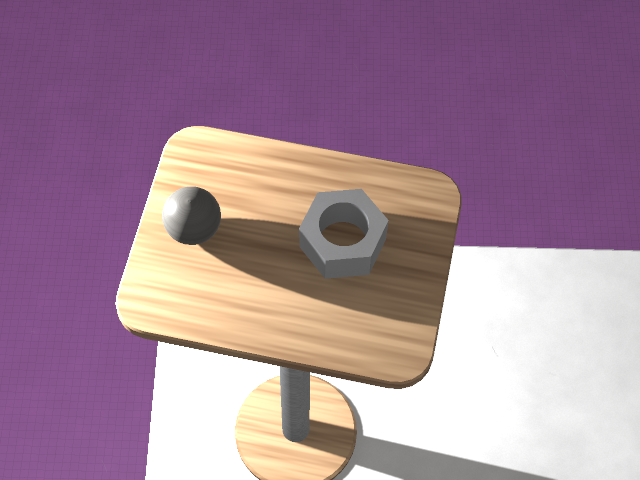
The camera is separated from the nut by 62 cm.
The estimated width of the ball is 3 cm.
Edge to edge, the nut spans 4 cm.
